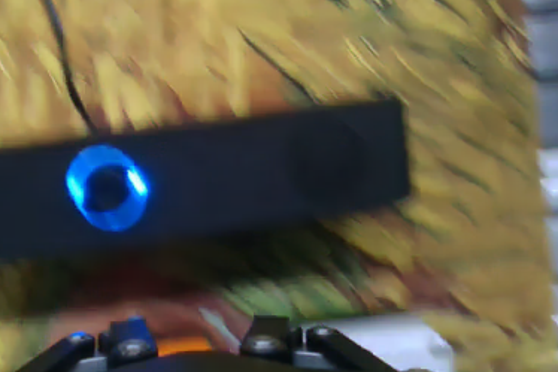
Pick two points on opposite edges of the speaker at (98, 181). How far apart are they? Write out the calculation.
Actual span: about 5.5 cm
Endpoints: (93, 138), (107, 249)
Span in the image = sqrt((107 - 93)^2 + (249 - 138)^2) = 112 px
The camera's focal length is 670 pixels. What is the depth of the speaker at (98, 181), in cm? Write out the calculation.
Depth = focal length * actual span / span in the image = 670 * 5.5 / 112 = 32.9 cm
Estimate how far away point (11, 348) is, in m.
0.385
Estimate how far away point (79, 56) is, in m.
0.389
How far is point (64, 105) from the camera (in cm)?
38.8
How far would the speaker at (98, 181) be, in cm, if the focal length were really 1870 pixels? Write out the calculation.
Depth = focal length * actual span / span in the image = 1870 * 5.5 / 112 = 91.8 cm
